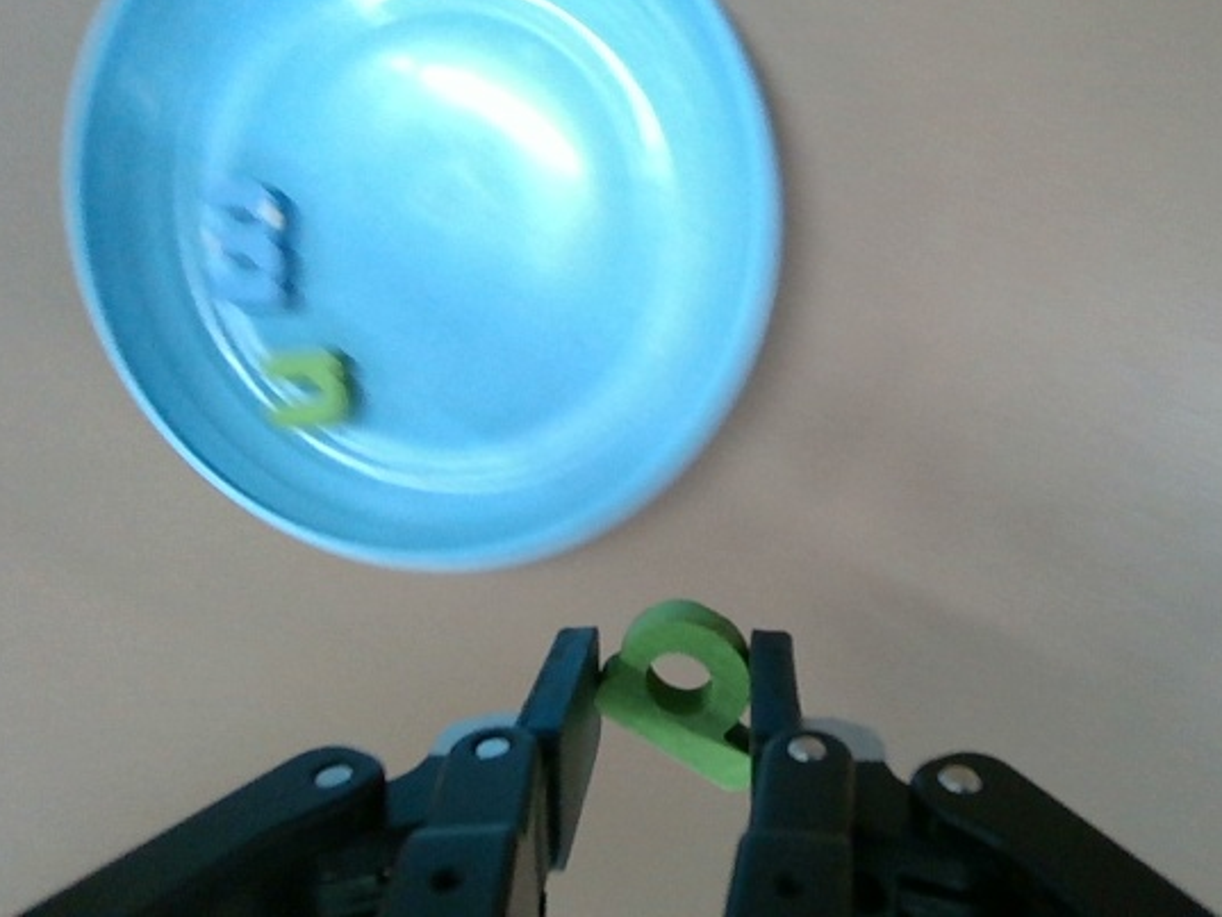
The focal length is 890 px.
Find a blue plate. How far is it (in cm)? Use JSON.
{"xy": [424, 187], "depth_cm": 26.1}
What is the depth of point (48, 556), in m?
0.293
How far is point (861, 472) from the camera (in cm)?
26.5
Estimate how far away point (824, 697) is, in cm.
27.6
